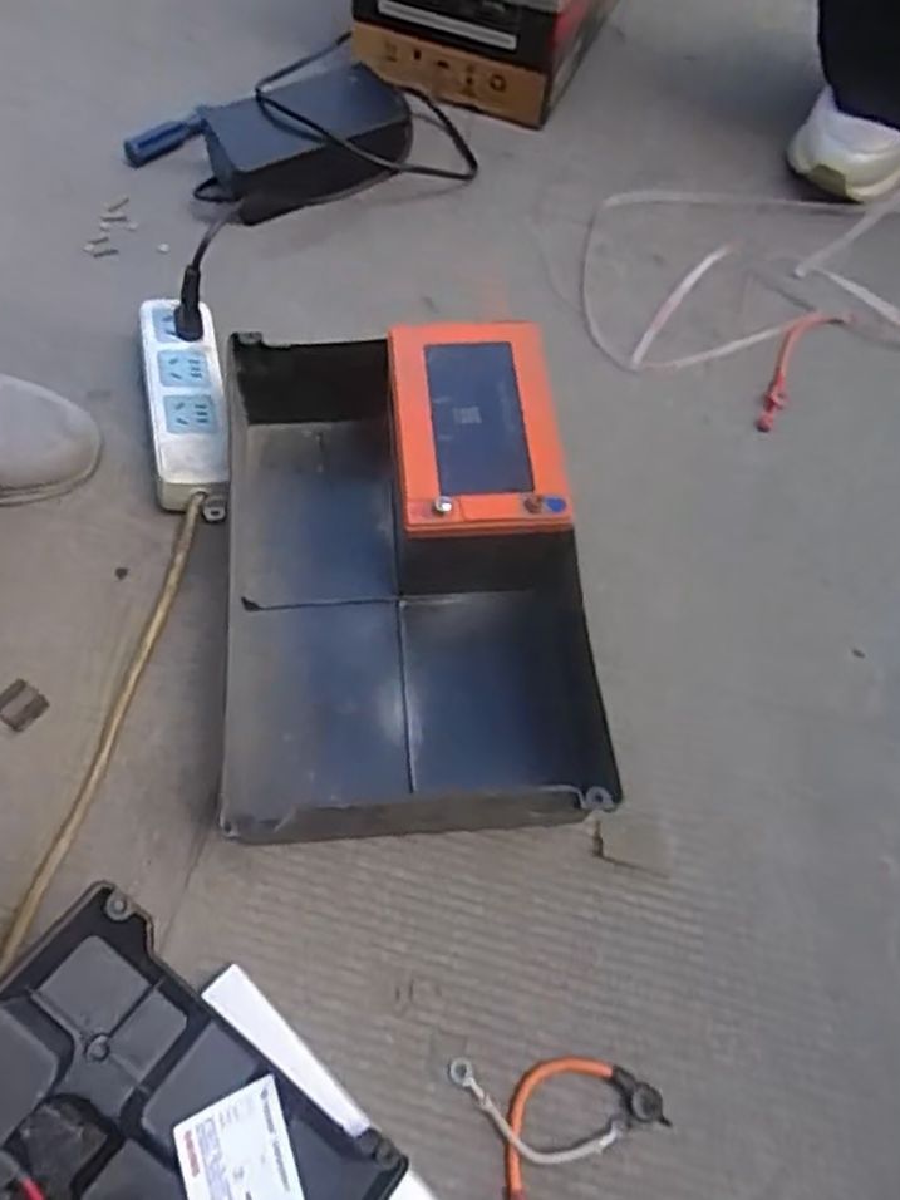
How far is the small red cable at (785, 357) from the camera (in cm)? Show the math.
Opposite edges: (838, 315), (756, 430)
Real size ≈ 11.1 cm
Size in the image = √((838 − 756)² + (430 − 315)²) = 141 px
Focal length ≈ 880 px
Distance = focal length × real size ÷ size in the image = 880 × 11.1 ÷ 141 = 69.3 cm
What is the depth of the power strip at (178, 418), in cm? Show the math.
Opposite edges: (158, 298), (182, 511)
Real size ≈ 15.5 cm
Size in the image = √((182 − 158)² + (511 − 298)²) = 214 px
Distance = focal length × real size ÷ size in the image = 880 × 15.5 ÷ 214 = 63.7 cm
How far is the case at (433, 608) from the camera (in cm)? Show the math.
Opposite edges: (429, 323), (429, 833)
Real size ≈ 32.0 cm
Size in the image = 833 − 323 = 510 px
Distance = focal length × real size ÷ size in the image = 880 × 32.0 ÷ 510 = 55.2 cm
